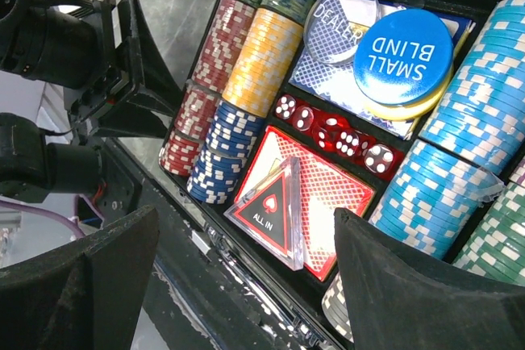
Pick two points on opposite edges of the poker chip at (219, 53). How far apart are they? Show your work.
Actual size ≈ 6.8 cm
Endpoints: (207, 87), (239, 0)
Size in pixels = √((239 - 207)² + (87 - 0)²) = 93 px
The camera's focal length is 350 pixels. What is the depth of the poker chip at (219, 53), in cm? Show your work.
Depth = focal length × actual size / size in pixels = 350 × 6.8 / 93 = 25.6 cm
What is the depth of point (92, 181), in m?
0.433
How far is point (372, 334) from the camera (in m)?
0.096
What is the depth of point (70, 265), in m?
0.082
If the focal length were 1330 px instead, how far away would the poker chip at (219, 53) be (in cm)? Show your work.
Depth = focal length × actual size / size in pixels = 1330 × 6.8 / 93 = 97.2 cm
